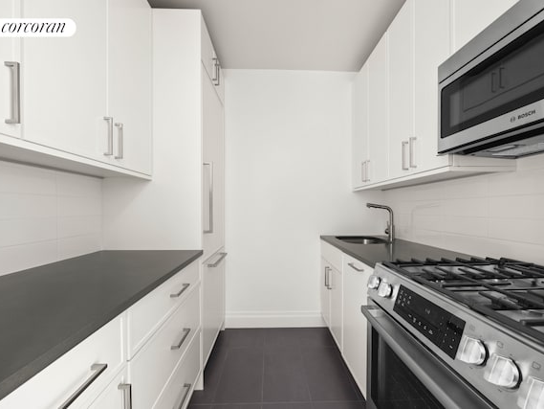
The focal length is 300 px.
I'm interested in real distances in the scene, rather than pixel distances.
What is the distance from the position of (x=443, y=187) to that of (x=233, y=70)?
2158mm

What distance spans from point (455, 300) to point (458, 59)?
94 cm

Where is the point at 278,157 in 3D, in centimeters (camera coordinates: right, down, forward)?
(7, -46, 297)

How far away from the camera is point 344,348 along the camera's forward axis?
2.05 metres

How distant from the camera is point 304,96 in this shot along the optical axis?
2.97 m

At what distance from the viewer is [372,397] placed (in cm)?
132

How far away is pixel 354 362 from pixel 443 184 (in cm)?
125

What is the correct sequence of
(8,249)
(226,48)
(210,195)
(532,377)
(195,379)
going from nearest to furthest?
1. (532,377)
2. (8,249)
3. (195,379)
4. (210,195)
5. (226,48)

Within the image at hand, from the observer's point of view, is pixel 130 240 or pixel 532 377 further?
pixel 130 240

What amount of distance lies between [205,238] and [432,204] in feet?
5.13

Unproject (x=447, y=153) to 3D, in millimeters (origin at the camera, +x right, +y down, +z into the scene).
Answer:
(780, -224, 1318)

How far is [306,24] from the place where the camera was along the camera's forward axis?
2.22 meters

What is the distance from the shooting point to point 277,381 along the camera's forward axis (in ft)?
6.64

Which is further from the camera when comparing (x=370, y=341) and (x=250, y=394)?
(x=250, y=394)

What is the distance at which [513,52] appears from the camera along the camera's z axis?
3.01ft

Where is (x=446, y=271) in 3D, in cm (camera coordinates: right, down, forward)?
(64, 25, 109)

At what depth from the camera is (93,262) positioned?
1.52 meters

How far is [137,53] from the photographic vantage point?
1.72 meters

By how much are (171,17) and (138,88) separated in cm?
57

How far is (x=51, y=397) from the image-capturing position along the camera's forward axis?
0.61 metres

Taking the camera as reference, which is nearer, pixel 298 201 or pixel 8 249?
pixel 8 249

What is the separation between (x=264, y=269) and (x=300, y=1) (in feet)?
7.28

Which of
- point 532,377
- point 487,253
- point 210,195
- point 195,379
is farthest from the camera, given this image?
point 210,195
